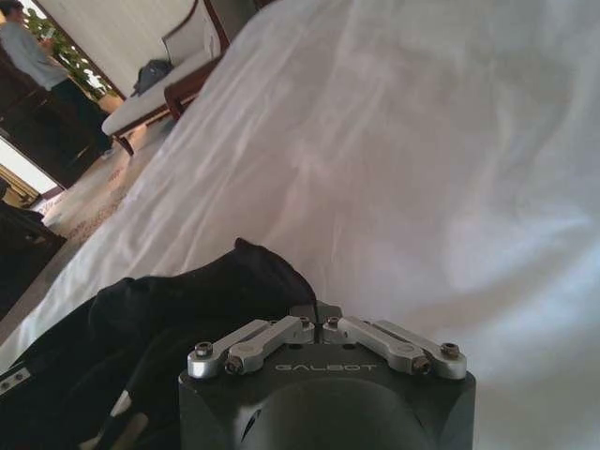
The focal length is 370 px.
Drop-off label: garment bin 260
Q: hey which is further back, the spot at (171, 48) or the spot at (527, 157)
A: spot at (171, 48)
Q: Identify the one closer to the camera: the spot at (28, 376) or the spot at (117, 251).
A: spot at (28, 376)
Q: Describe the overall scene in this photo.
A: A dark gripper is holding part of a black piece of fabric over a large white, wrinkled sheet or bed cover. The view is tilted, and in the background there is a light upholstered seat with a dark bag on it. A person is standing near some greenery at the upper left.
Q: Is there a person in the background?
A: Yes, at the upper left.
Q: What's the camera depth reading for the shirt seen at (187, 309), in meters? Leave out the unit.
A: 0.294
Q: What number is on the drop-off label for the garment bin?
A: The garment bin's number is 260.
